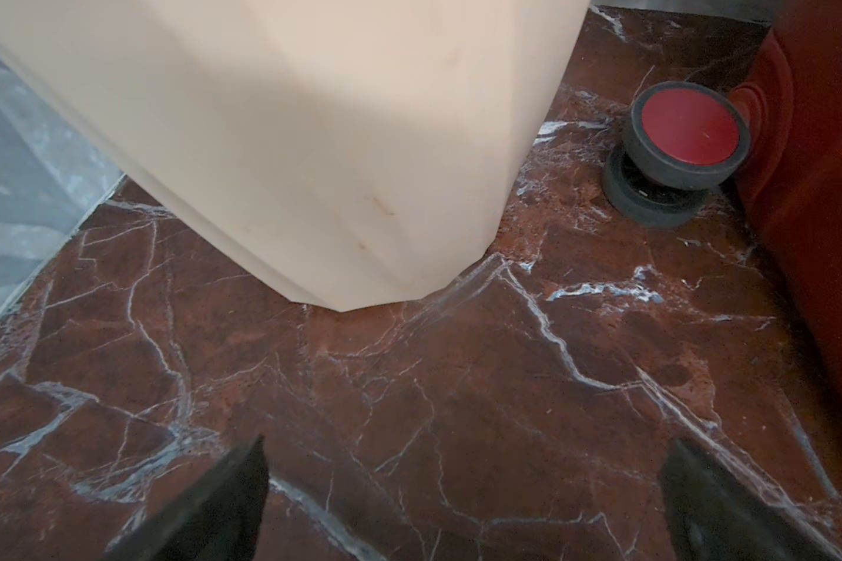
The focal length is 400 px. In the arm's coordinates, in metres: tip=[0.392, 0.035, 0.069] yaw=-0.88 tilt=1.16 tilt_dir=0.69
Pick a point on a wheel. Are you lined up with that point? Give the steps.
Wheel: at (648, 202)
Spot straight below the gripper: (462, 500)
Gap right in the picture ≈ 0.096 m
Gap up in the picture ≈ 0.121 m
Picture right, in the arm's axes = (cos(yaw), sin(yaw)) = (cos(-0.88), sin(-0.88)) = (0.637, -0.771)
Picture up, in the arm's axes = (-sin(yaw), cos(yaw)) = (0.771, 0.637)
Move = gap right × picture right + gap up × picture up = 0.096 × (0.637, -0.771) + 0.121 × (0.771, 0.637) = (0.154, 0.003) m
Goal = tip + move = (0.392, 0.035) + (0.154, 0.003) = (0.546, 0.038) m
Length of the move = √(0.154² + 0.003²) = 0.154 m
Lined up (within 0.02 m)? 0.154 ≥ 0.02, so no
